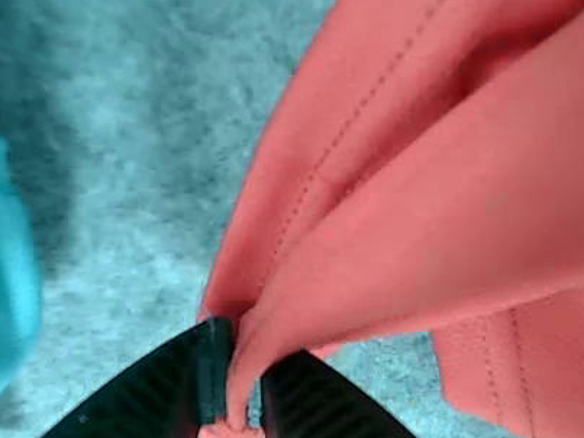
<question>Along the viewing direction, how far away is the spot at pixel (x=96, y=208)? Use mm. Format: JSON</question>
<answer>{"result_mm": 122}</answer>
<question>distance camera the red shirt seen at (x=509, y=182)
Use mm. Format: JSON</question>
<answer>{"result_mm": 109}</answer>
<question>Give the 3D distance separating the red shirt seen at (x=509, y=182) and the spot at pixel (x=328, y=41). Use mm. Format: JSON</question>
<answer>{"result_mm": 37}</answer>
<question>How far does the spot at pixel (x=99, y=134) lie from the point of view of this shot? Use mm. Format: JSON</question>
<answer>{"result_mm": 115}</answer>
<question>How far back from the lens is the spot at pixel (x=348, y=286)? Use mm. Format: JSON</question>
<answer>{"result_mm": 116}</answer>
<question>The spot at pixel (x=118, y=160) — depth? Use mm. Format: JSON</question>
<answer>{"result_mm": 118}</answer>
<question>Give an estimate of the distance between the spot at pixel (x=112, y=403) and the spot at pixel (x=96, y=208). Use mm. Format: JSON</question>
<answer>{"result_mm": 39}</answer>
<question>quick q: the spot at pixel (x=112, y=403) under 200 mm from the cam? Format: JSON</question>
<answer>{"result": true}</answer>
